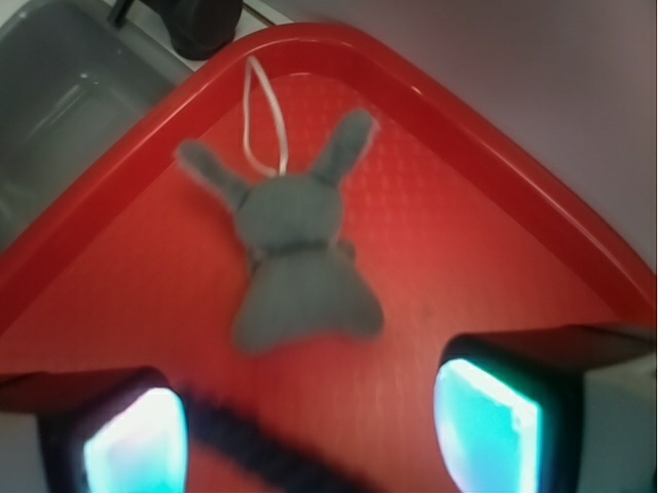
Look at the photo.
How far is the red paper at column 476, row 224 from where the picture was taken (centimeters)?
not in the image

Please give distance of the surface at column 339, row 139 from the surface at column 398, row 315. In centimeters, please.
7.5

Can you tell me which is farther away, the gray animal or the surface at column 252, row 141?
surface at column 252, row 141

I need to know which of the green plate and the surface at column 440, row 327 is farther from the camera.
not in view

